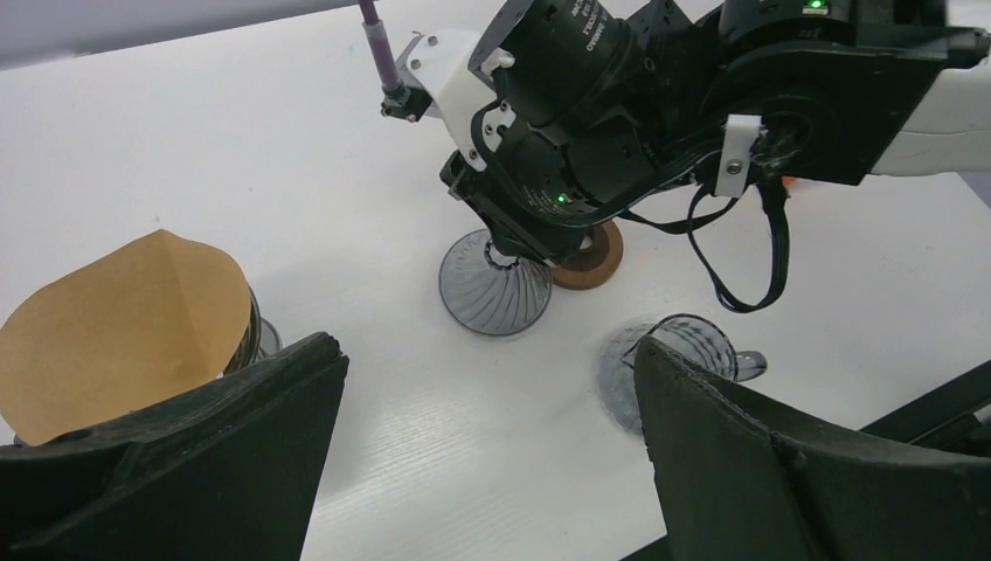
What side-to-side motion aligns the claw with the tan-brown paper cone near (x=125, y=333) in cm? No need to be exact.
left 19 centimeters
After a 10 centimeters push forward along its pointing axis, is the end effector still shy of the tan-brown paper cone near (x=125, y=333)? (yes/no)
no
